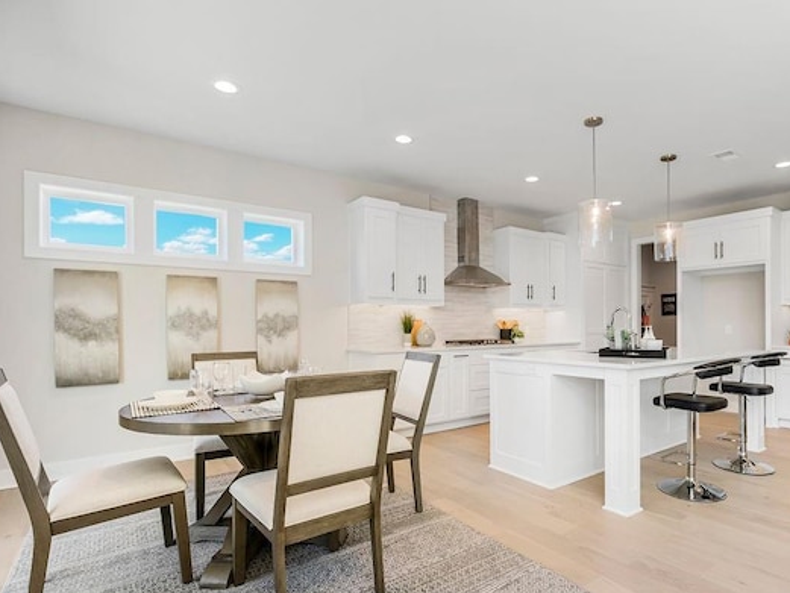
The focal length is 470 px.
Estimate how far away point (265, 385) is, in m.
2.54
